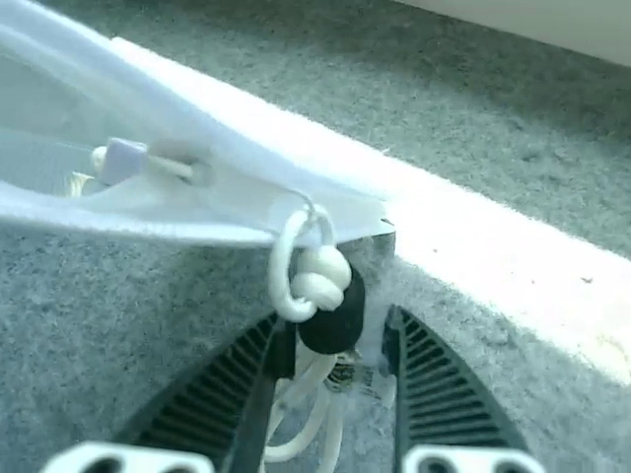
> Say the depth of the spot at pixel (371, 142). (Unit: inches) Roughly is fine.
Close to 12 in.
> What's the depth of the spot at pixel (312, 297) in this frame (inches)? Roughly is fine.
It's roughly 5 in from the lens.
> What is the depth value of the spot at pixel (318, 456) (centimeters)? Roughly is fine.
Around 20 cm.
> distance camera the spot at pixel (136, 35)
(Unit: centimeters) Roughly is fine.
Its depth is about 42 cm.
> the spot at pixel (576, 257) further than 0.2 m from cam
yep
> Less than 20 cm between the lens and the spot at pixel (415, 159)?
nope
